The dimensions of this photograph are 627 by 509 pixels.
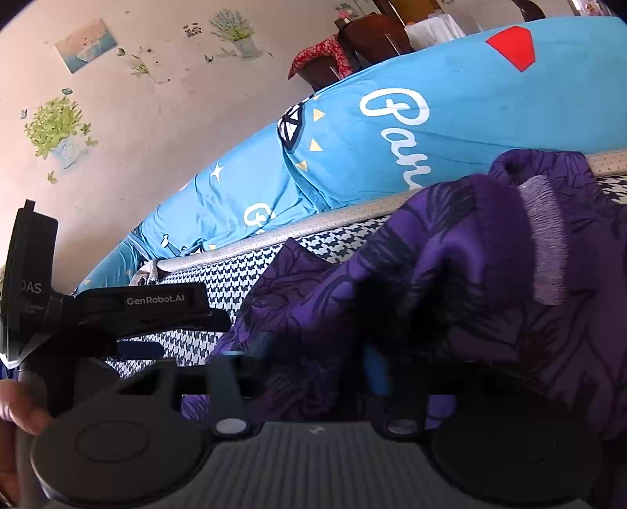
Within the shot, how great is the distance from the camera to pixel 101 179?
107.1 cm

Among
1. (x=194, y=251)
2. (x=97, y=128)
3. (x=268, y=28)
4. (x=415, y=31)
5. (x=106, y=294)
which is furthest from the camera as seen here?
(x=268, y=28)

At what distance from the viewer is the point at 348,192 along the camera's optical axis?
0.387 m

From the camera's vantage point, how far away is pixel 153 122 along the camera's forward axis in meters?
1.186

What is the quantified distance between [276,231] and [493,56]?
0.407 meters

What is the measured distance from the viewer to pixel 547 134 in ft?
0.698

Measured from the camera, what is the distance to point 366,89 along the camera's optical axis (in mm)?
309

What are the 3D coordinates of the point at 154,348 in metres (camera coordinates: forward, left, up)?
(0.254, 0.161, -0.076)

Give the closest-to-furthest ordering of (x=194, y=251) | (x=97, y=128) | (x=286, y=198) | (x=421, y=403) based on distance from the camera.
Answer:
(x=421, y=403)
(x=286, y=198)
(x=194, y=251)
(x=97, y=128)

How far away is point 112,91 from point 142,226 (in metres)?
0.943

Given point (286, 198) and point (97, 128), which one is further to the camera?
point (97, 128)

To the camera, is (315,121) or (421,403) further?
(315,121)

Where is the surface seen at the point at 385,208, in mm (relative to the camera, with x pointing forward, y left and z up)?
(346, -85, 78)

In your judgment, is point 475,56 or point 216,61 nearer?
point 475,56

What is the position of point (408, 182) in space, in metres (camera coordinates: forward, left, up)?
(0.338, -0.115, 0.111)

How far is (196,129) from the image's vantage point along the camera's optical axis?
1.330 meters

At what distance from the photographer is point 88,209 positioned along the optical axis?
3.436ft

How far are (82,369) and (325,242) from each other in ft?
1.002

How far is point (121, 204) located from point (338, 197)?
48.98 inches

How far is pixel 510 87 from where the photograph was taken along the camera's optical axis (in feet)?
0.701

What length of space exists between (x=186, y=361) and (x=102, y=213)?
118.6 centimetres

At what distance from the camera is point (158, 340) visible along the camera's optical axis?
1.513ft

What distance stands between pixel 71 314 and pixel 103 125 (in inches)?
58.83
